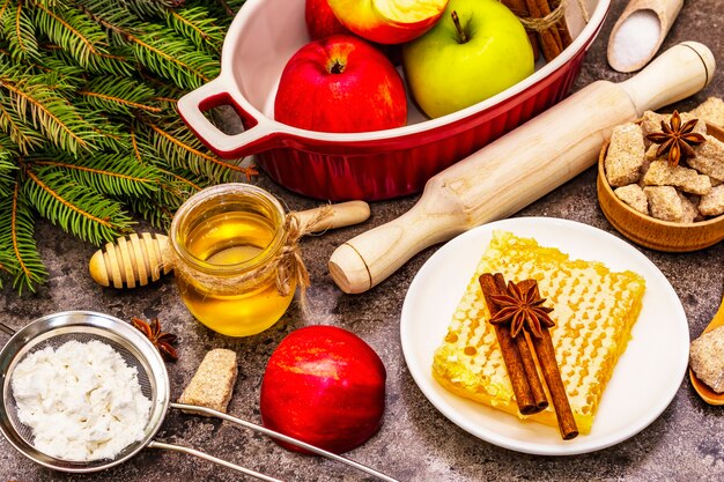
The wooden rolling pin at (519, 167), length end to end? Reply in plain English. Probably 271 mm.
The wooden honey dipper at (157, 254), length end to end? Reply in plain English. Probably 172 mm.
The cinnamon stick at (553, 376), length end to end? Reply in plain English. Probably 89 mm.
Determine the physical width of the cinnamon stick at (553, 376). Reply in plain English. Something like 9 mm.
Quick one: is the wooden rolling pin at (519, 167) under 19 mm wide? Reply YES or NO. NO.
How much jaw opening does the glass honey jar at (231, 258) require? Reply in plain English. I'd estimate 64 mm.
